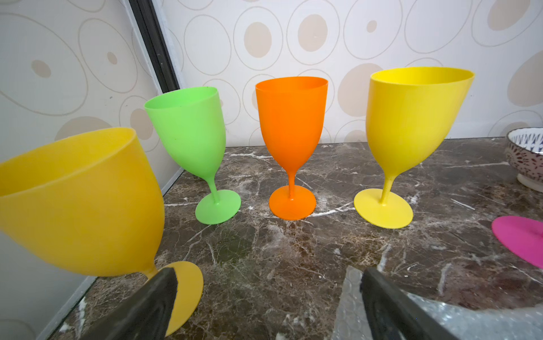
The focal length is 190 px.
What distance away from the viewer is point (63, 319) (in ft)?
0.669

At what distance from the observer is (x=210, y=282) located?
8.46 inches

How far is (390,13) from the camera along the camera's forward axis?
1.158 feet

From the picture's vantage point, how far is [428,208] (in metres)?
0.266

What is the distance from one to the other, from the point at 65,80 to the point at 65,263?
0.272 metres

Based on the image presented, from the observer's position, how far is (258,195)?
0.325 meters

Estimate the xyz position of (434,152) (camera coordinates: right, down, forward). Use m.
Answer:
(0.325, -0.031, 0.372)

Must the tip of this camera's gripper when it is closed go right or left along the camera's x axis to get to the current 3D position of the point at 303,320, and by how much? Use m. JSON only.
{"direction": "right", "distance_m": 0.032}

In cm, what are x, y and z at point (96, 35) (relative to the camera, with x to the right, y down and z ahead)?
(-27.5, -19.9, 30.2)

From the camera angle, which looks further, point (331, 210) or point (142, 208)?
point (331, 210)

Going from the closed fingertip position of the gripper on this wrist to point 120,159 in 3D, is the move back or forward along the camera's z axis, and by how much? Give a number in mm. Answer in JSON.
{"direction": "forward", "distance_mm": 19}

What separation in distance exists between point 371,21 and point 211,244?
1.517ft

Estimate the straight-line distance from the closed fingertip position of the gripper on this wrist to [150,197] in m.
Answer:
0.104

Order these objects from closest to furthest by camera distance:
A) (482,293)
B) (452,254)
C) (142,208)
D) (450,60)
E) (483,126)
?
(142,208) → (482,293) → (452,254) → (450,60) → (483,126)

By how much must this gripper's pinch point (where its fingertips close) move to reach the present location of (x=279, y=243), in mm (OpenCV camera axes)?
(14, 39, 151)

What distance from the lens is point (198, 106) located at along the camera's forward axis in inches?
7.67

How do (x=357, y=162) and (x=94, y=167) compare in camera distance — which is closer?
(x=94, y=167)

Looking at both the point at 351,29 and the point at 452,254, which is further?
the point at 351,29

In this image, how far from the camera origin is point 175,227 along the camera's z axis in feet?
0.943

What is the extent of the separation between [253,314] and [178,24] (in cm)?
49.5

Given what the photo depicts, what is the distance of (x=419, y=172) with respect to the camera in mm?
328

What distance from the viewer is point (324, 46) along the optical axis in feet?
1.281

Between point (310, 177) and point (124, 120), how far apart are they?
0.355 meters

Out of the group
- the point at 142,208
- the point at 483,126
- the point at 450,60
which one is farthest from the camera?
the point at 483,126

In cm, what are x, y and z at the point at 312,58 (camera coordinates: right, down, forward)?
(9.1, -22.0, 40.3)

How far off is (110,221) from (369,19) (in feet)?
1.575

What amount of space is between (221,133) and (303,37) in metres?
0.288
